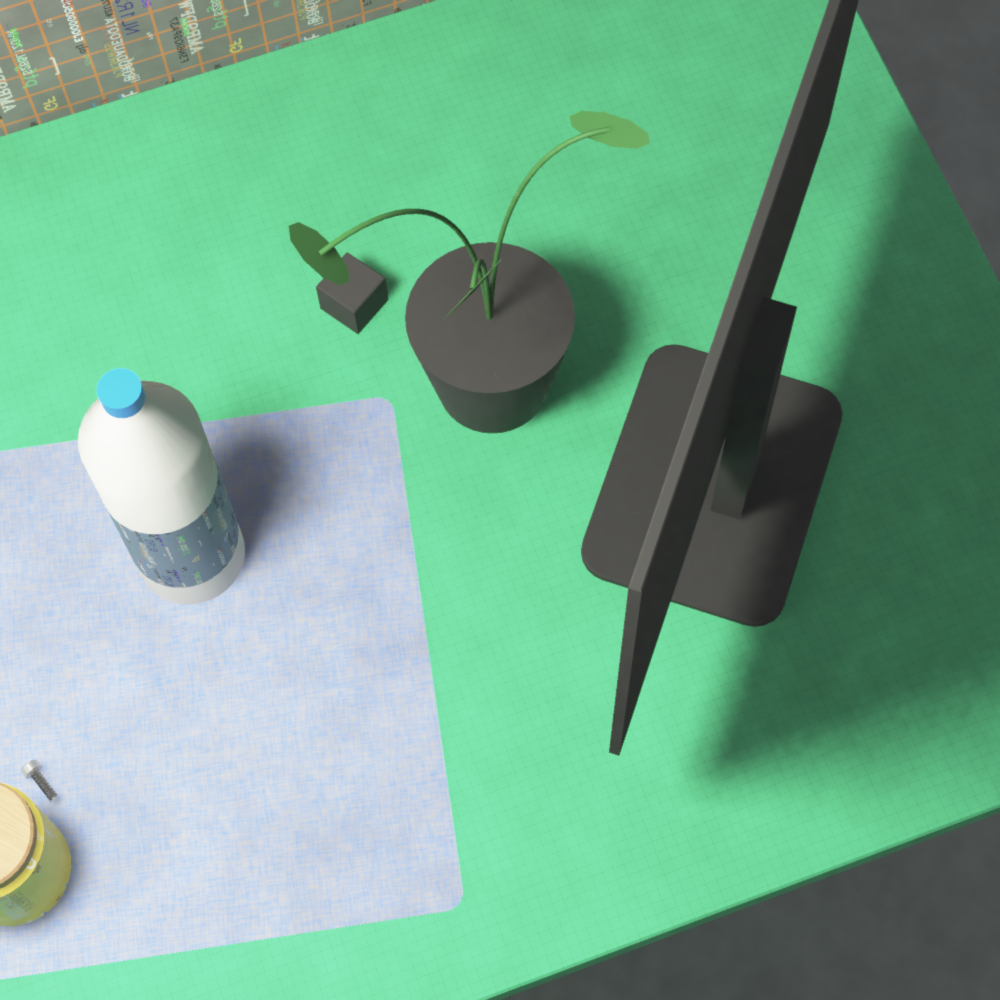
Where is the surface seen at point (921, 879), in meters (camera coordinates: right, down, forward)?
(0.513, 0.462, 2.497)

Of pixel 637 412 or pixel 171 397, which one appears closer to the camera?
pixel 171 397

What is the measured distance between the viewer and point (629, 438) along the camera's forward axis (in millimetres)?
1693

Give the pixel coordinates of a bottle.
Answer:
[162,487]

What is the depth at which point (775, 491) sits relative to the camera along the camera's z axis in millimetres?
1672

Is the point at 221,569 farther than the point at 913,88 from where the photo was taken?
No

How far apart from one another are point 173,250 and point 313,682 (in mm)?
415

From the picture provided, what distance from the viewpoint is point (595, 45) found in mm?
1853

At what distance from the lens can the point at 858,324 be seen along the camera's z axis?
1.74 m

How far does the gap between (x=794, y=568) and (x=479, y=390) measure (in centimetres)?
29.4

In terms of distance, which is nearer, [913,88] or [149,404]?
[149,404]

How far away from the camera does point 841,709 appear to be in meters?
1.61

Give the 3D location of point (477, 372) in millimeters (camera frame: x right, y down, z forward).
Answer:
(-18, -99, 1596)

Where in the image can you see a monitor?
(735, 409)

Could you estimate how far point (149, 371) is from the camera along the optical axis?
1.74m

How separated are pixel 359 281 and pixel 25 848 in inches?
21.59

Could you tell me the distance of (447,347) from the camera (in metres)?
1.60

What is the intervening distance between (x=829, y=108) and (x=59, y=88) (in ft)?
2.22

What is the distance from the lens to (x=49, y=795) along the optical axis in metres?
1.58
